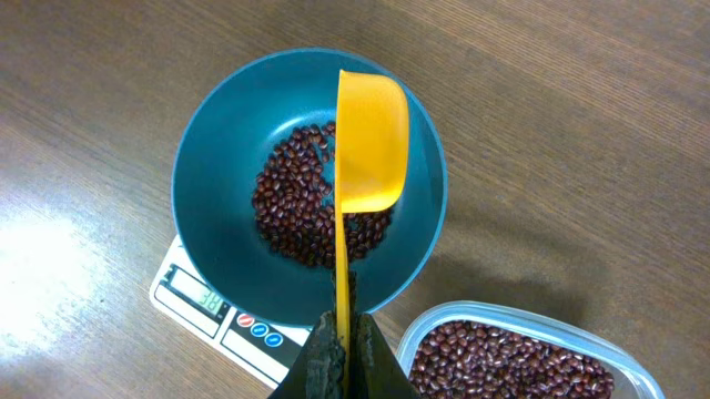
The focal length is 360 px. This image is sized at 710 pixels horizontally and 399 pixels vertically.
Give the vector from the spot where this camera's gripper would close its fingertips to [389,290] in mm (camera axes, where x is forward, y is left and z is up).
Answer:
(116, -22, -19)

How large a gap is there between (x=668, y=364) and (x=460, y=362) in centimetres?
16.9

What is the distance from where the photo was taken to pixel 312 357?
0.222 feet

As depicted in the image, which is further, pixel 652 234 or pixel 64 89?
pixel 64 89

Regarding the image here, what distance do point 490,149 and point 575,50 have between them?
0.11m

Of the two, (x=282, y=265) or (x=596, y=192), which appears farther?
(x=596, y=192)

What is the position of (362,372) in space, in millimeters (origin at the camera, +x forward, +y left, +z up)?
(63, -2, -30)

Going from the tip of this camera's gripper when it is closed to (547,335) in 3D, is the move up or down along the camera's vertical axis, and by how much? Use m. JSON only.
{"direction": "down", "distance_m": 0.049}

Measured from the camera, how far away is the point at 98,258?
1.118ft

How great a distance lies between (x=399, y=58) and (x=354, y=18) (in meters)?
0.06

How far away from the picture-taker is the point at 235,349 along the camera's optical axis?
0.30 m

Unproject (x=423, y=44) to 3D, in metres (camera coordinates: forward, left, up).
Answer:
(0.318, -0.063, 0.137)

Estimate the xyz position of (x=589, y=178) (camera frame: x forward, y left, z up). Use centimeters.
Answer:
(29.3, -19.5, 1.7)

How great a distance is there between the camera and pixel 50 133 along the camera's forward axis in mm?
357

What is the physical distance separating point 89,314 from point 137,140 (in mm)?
171

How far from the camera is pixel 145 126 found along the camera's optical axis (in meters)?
0.34

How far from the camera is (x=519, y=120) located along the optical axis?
11.91 inches

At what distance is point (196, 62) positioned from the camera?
0.34 m

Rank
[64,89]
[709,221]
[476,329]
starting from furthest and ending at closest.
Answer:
[64,89] → [709,221] → [476,329]

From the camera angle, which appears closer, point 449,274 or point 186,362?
point 449,274

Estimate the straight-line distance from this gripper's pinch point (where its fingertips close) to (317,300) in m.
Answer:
0.15

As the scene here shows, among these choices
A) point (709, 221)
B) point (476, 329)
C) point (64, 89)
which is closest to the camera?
point (476, 329)

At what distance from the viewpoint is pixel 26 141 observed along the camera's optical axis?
360 millimetres

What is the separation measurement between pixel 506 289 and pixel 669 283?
12.4cm

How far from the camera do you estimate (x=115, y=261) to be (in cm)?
33.8

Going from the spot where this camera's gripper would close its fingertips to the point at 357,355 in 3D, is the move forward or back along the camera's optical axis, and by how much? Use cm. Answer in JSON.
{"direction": "back", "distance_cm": 2.3}

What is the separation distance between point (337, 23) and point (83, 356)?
39.1 centimetres
